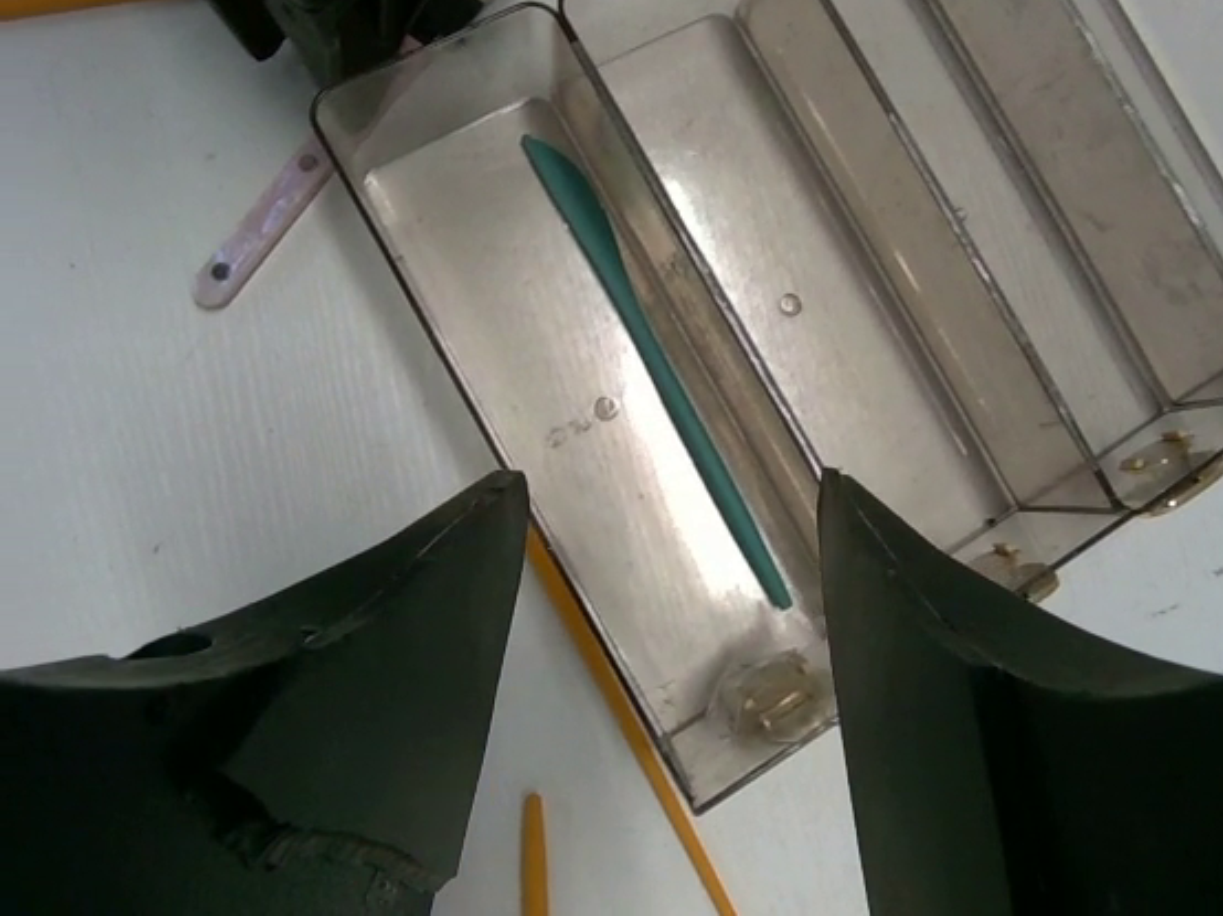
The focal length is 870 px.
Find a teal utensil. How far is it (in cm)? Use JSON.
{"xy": [566, 186], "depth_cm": 30.7}
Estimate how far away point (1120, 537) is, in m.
0.335
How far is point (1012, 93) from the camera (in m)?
0.332
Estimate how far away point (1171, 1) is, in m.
0.341
